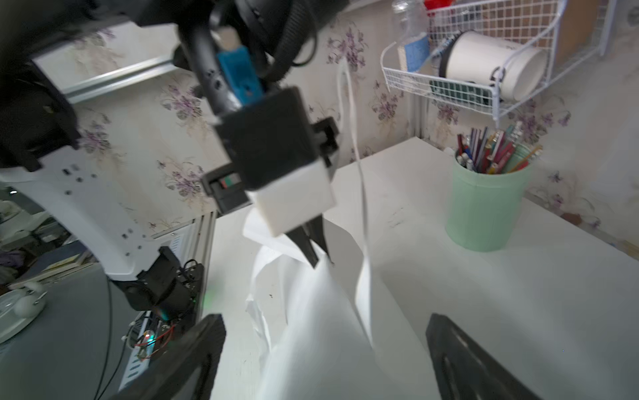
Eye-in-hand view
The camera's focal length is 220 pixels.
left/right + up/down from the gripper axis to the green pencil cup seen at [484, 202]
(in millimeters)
right by 249 millimeters, then down by 71 millimeters
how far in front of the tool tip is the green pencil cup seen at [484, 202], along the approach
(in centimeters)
24.7 centimeters
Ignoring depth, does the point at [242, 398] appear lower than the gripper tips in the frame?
yes
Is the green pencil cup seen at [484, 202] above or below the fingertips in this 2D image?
above
